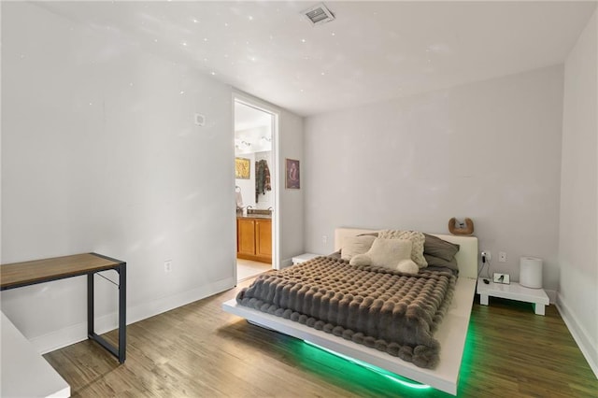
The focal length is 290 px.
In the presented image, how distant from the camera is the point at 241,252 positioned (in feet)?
17.1

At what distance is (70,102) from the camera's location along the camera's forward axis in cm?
220

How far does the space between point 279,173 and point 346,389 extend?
3.07 metres

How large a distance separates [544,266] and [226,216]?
139 inches

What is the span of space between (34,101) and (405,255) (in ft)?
11.0

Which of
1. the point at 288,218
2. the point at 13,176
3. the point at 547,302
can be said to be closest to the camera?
the point at 13,176

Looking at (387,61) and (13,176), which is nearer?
(13,176)

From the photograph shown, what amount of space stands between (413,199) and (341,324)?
7.69ft

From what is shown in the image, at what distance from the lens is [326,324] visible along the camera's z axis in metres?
2.05

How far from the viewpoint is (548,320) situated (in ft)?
8.55

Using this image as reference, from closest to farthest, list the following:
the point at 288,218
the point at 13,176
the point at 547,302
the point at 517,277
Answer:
1. the point at 13,176
2. the point at 547,302
3. the point at 517,277
4. the point at 288,218

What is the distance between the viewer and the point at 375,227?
4105 mm

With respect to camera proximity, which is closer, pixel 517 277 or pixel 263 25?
pixel 263 25

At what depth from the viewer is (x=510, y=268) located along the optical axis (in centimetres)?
320

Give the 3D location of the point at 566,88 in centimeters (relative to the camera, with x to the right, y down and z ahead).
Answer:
(265, -110, 285)

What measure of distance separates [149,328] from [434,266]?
2874mm

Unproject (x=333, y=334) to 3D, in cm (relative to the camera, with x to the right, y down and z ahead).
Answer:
(24, 93, 199)

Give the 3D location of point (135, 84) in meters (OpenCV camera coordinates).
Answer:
(-1.47, -1.03, 2.59)

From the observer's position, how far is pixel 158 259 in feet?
9.20

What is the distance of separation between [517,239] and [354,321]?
7.85 feet

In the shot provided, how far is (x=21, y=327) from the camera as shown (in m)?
1.97

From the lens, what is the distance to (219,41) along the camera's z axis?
244 cm
